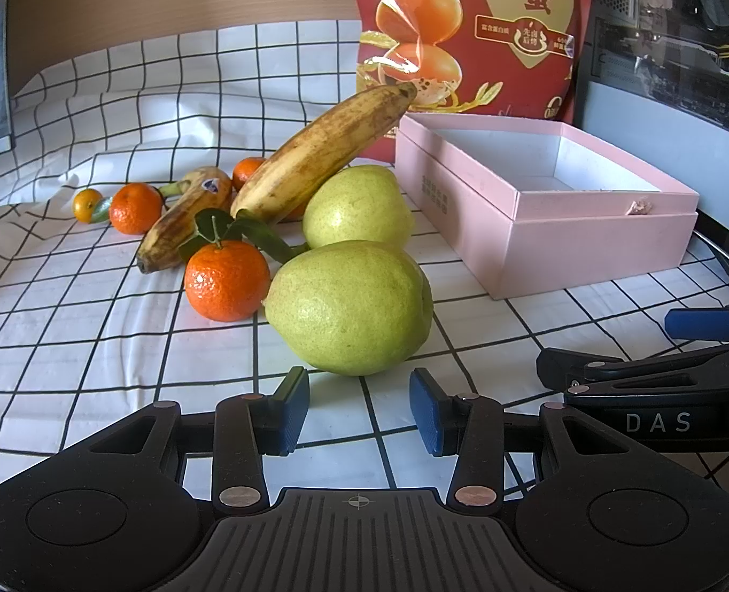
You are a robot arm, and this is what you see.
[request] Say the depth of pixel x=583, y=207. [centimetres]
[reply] 20.0
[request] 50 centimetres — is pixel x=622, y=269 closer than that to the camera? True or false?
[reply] True
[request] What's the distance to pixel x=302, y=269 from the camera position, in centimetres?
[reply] 15.4
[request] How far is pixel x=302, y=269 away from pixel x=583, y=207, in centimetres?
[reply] 16.2
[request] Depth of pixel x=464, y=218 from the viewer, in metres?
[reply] 0.244
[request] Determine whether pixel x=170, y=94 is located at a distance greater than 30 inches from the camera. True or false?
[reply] False
